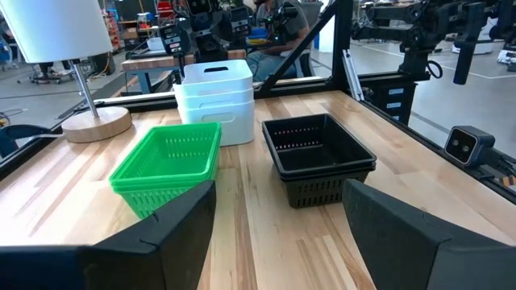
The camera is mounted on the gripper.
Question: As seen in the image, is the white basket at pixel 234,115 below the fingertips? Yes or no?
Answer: No.

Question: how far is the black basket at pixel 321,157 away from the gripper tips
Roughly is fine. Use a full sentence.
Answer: Measured from the fingertips, the black basket at pixel 321,157 is 13 inches away.

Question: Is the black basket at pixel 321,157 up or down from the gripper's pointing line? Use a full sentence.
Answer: For pointing at the black basket at pixel 321,157, the required vertical shift in the tool frame is down.

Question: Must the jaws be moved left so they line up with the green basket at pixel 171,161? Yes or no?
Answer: Yes

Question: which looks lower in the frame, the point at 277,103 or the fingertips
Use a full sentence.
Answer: The fingertips are lower in the frame.

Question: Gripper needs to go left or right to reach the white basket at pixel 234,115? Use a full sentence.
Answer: In the photo, the white basket at pixel 234,115 is found to the left of the gripper.

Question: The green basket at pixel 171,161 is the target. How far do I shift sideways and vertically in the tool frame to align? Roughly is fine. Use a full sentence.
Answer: To center the green basket at pixel 171,161 on the tool axis, the gripper moves 6 inches to the left and 4 inches down.

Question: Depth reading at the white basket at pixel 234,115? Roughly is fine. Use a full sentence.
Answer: The z-distance from the camera to the white basket at pixel 234,115 is 19 inches.

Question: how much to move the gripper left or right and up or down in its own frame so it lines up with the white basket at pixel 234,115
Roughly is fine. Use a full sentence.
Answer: In the tool frame, pointing the fingers straight at the white basket at pixel 234,115 calls for a shift of 2 inches to the left and 2 inches down.

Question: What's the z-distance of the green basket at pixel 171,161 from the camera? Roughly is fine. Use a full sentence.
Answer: Along the camera's viewing axis, the green basket at pixel 171,161 is 17 inches out.

